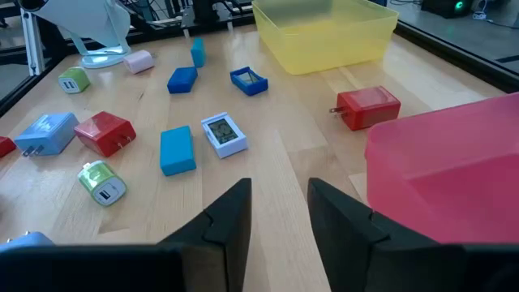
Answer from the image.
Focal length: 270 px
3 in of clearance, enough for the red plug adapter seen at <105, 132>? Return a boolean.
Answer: true
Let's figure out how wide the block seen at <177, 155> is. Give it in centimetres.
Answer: 3.5
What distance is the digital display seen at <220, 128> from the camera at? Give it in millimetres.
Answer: 309
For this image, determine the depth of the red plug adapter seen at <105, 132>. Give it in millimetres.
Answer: 306
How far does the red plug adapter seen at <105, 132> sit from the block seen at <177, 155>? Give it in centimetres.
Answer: 10.0
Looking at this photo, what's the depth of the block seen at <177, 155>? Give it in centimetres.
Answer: 27.8
